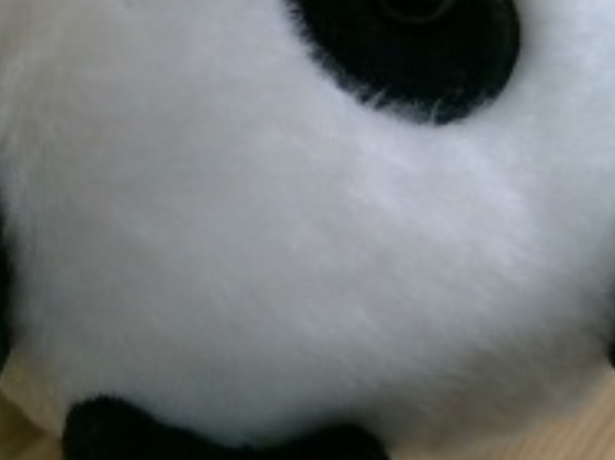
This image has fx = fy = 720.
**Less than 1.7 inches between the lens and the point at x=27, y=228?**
no

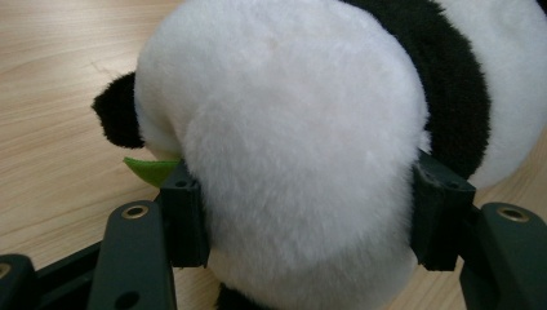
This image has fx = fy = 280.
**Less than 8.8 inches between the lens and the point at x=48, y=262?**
yes

